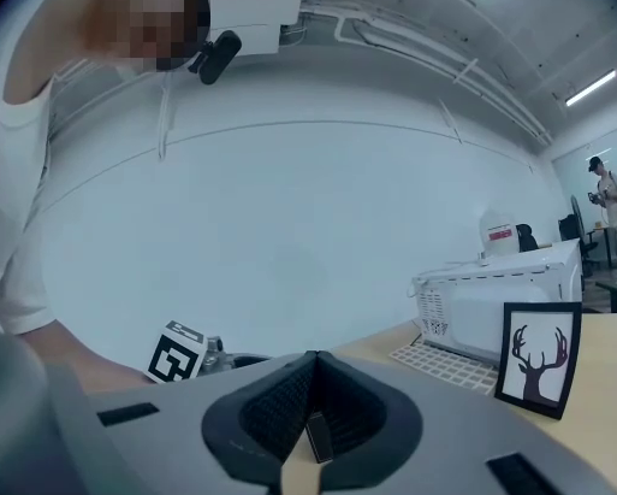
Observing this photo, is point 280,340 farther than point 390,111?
No

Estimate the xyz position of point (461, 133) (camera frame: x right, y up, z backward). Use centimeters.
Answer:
(168.0, 132.2, -147.7)

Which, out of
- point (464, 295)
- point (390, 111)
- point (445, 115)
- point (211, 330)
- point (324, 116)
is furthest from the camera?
point (445, 115)

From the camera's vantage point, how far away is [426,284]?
1.656 ft

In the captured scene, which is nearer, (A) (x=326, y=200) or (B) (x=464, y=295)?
(B) (x=464, y=295)

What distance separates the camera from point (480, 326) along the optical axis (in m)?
0.30

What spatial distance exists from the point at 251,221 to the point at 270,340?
25.46 inches

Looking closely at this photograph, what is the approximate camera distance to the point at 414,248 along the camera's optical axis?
108.0 centimetres

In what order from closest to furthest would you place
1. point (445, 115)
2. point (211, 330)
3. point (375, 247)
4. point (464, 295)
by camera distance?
point (464, 295)
point (211, 330)
point (375, 247)
point (445, 115)

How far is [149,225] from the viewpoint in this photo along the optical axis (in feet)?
2.94

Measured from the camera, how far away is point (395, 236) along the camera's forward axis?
107.5cm

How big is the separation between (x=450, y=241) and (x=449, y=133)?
49.32 inches

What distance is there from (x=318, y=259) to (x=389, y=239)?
18.55 inches

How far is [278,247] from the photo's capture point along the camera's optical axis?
0.97 m

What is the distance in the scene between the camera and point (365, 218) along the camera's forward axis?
1.07m

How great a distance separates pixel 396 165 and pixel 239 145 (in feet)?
3.57

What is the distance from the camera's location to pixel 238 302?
2.906 ft

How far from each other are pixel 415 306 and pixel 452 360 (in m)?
0.68

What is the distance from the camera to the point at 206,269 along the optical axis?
0.90 meters

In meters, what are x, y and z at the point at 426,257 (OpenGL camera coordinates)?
(0.792, -0.055, -1.083)

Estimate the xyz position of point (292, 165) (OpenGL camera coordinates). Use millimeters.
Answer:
(-98, 507, -1079)

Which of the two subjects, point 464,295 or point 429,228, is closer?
point 464,295

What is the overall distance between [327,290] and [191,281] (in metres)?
0.74
